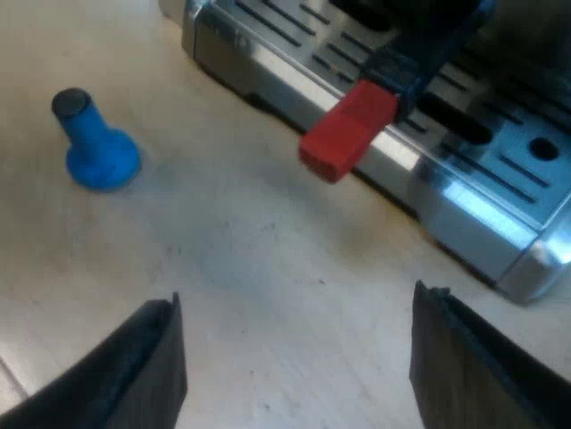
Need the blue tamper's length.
7.3 cm.
